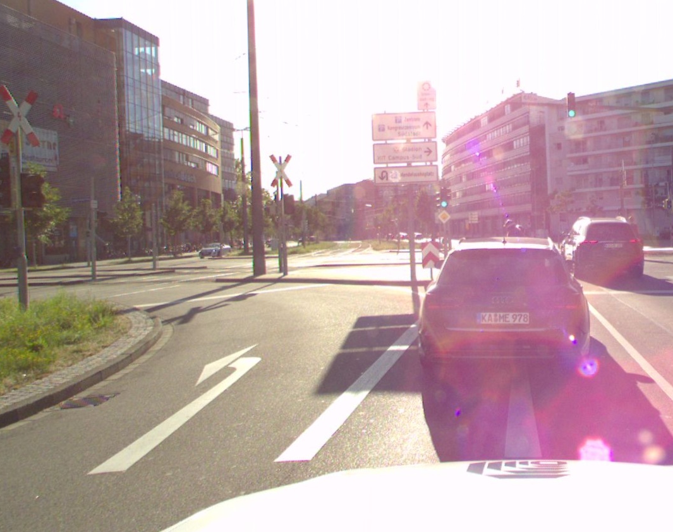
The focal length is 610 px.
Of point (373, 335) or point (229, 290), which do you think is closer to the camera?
point (373, 335)

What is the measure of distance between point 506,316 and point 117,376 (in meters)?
5.05

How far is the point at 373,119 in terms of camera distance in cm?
1889

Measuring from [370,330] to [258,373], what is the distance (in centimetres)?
253

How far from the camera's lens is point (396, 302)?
523 inches

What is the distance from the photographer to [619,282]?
14877 mm

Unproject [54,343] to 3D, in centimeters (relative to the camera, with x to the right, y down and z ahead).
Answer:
(-369, 103, 1012)

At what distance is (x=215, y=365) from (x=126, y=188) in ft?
204

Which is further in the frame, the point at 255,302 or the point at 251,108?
the point at 251,108

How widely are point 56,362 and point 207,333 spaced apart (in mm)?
2750

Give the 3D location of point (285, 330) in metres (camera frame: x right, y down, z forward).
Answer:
(-0.68, 1.03, 10.81)

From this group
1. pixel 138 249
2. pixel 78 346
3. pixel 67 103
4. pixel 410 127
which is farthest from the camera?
pixel 138 249

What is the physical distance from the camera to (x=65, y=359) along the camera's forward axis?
928 centimetres

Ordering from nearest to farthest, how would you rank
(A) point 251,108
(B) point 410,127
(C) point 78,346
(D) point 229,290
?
(C) point 78,346, (B) point 410,127, (D) point 229,290, (A) point 251,108

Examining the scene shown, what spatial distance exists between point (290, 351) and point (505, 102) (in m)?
14.0

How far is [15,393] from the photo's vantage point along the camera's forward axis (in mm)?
7509

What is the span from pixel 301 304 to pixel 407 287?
3.34 metres

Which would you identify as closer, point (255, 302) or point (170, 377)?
point (170, 377)

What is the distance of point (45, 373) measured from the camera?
8396 millimetres

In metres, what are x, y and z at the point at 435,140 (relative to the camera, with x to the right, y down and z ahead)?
(3.13, -3.85, 18.80)

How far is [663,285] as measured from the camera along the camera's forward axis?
1373 cm

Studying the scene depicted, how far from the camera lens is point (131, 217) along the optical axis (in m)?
66.3

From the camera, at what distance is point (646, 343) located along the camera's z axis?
730 cm
